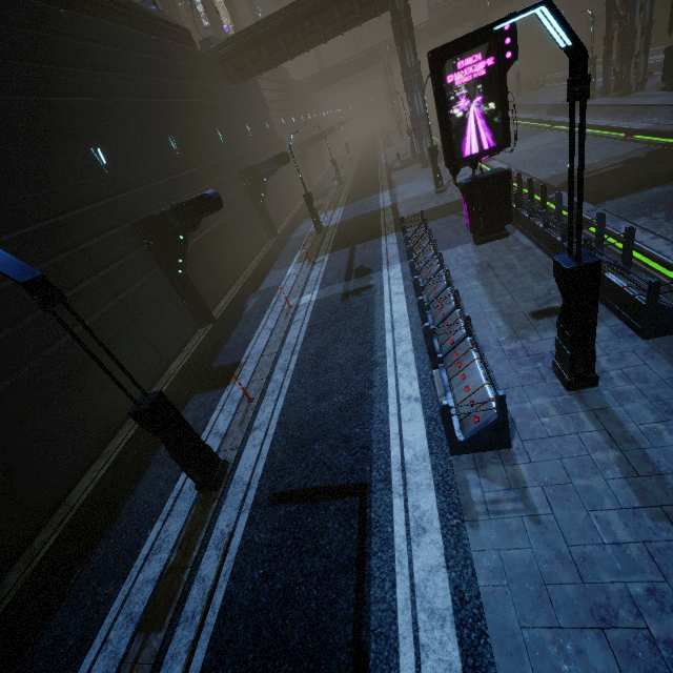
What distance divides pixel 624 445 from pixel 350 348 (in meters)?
6.26

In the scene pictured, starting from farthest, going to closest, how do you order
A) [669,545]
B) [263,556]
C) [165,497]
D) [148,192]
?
[148,192] > [165,497] > [263,556] > [669,545]

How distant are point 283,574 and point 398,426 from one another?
10.7ft

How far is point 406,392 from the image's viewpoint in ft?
24.9

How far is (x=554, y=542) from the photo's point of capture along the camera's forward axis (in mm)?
4449

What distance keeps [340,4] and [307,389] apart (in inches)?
1032

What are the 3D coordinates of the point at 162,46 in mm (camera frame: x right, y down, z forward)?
(-9099, -15147, 17594)

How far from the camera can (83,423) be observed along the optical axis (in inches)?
381

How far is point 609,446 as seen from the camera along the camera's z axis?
5.18m

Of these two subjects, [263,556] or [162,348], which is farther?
[162,348]

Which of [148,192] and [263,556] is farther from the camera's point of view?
[148,192]

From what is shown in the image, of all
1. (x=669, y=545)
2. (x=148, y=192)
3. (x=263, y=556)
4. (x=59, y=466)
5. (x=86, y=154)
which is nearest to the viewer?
(x=669, y=545)

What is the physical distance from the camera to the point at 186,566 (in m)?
5.97

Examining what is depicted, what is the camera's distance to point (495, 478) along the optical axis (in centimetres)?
537

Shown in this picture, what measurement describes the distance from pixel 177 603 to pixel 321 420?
4.03 metres

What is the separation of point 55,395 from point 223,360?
4.66 metres

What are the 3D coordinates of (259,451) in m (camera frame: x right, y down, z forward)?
(-1.76, 2.63, 7.68)

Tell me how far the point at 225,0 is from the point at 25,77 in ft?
154

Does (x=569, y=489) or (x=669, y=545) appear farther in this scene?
(x=569, y=489)

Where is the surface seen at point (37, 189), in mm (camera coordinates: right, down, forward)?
(-8870, -4349, 9977)

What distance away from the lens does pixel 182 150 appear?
1750 centimetres

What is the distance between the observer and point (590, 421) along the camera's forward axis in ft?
18.4

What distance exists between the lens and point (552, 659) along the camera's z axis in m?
3.63
